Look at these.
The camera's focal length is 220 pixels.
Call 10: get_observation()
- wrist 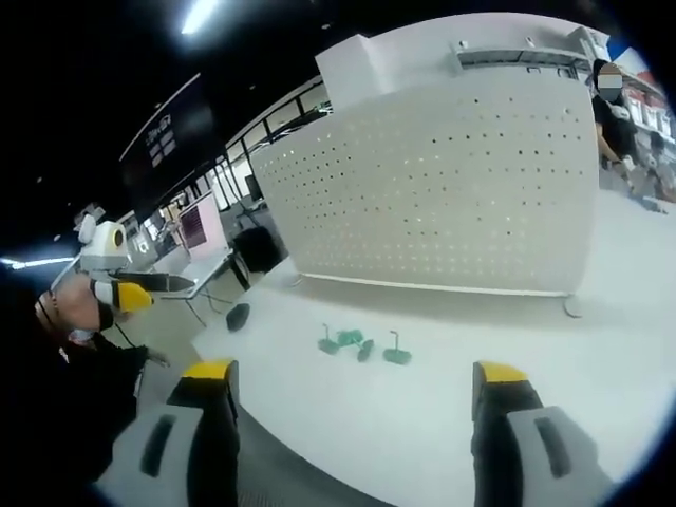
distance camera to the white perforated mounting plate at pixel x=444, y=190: 318 mm
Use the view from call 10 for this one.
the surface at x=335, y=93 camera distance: 2367 mm
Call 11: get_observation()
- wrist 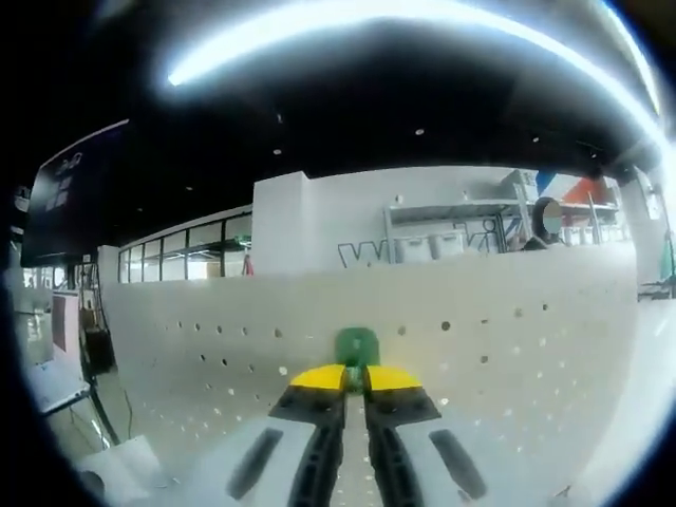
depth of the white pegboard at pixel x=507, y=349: 106 mm
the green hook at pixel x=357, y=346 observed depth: 119 mm
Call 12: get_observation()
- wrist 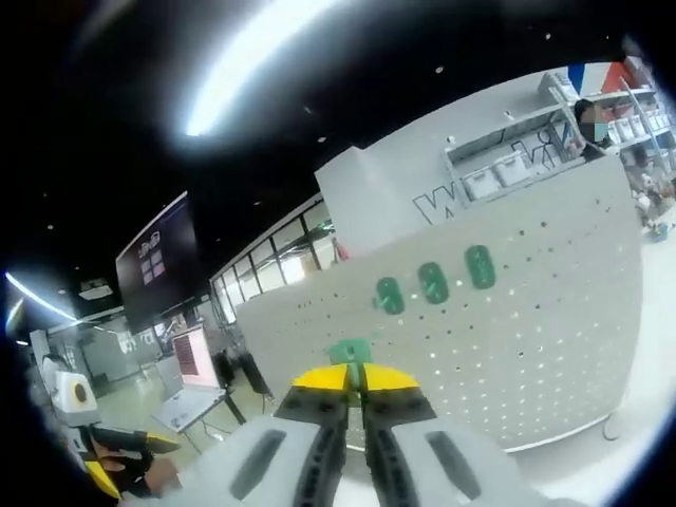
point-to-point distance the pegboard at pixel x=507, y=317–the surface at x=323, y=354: 261 mm
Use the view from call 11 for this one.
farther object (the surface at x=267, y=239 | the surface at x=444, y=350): the surface at x=267, y=239
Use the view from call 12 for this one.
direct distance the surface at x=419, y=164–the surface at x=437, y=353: 2718 mm
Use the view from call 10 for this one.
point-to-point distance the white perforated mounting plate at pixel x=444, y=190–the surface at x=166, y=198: 918 mm
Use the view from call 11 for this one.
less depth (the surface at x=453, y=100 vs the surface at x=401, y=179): the surface at x=453, y=100
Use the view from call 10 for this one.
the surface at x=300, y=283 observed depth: 622 mm
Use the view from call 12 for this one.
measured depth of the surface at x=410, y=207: 2674 mm
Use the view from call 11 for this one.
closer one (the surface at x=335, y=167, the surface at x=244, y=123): the surface at x=244, y=123
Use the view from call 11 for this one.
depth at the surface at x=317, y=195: 2871 mm
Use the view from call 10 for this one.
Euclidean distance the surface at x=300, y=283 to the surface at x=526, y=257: 554 mm
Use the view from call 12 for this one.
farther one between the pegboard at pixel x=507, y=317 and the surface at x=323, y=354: the surface at x=323, y=354
